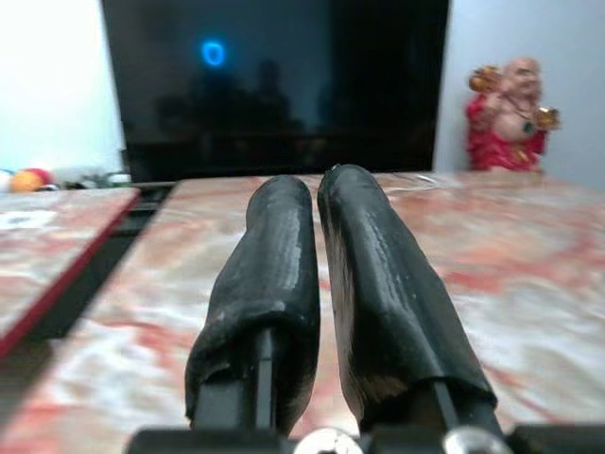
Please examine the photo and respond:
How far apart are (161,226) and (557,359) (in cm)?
52.4

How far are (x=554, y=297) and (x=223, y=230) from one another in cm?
42.6

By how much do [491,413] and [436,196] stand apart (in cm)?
76.4

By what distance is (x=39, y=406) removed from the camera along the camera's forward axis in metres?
0.26

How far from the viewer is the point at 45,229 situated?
2.059ft

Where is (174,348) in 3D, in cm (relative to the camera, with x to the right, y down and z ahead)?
(-10.5, 10.4, 31.8)

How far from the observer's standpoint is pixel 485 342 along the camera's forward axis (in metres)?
0.32

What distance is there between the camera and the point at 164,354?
1.024ft

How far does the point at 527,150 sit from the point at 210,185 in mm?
1137

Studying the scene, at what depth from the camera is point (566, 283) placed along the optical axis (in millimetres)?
419

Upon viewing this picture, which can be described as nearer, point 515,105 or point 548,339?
point 548,339

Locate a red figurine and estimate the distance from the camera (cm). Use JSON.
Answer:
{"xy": [510, 113], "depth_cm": 129.9}

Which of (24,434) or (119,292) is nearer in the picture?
(24,434)

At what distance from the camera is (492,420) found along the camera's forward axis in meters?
0.06

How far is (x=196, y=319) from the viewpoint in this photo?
1.180ft

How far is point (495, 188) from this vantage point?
83.2cm

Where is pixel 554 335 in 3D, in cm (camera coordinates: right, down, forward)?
(22.2, 9.8, 33.3)

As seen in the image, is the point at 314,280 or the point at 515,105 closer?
the point at 314,280
